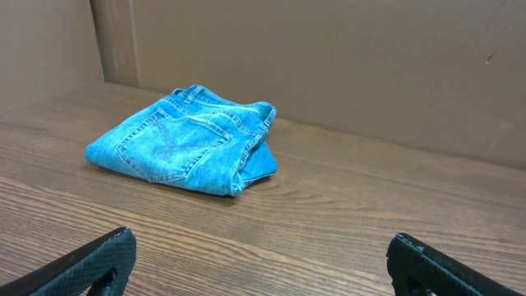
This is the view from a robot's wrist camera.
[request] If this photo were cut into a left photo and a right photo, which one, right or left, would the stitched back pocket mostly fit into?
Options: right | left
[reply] left
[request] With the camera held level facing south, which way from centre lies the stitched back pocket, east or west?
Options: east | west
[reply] east
